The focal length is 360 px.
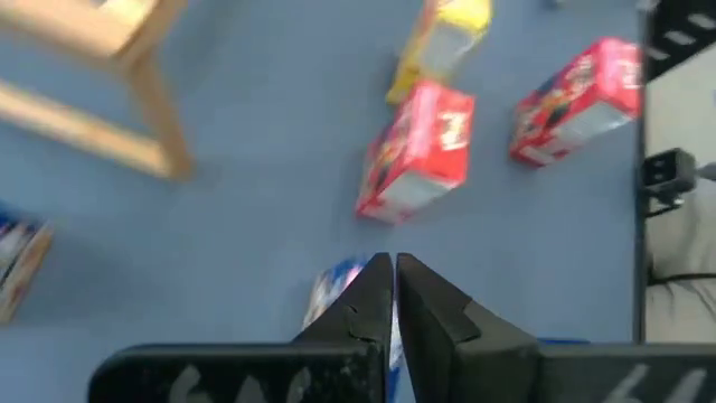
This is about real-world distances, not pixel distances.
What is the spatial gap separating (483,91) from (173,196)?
0.349 meters

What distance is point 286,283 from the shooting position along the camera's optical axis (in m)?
0.306

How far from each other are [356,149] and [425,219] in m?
0.097

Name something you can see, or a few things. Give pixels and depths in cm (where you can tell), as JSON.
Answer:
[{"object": "blue box", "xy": [337, 284]}, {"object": "shelf leg", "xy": [157, 118], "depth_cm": 21.5}]

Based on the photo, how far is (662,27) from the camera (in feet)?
2.207

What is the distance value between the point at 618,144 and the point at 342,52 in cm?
36.8

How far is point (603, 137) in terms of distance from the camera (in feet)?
1.503

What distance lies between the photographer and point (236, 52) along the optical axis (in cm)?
35.4

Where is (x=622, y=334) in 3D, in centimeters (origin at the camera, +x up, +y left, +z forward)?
(-13.7, -27.8, 38.1)

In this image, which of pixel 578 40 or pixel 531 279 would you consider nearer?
pixel 531 279

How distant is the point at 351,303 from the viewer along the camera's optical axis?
0.237 ft

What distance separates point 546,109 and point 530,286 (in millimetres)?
180

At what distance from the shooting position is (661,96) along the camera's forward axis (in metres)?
0.517

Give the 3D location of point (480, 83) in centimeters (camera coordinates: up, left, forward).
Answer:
(14.4, -14.1, 42.7)

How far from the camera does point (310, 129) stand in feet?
1.153

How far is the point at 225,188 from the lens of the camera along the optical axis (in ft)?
1.030

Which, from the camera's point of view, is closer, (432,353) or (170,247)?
(432,353)

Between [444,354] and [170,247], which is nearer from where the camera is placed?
[444,354]
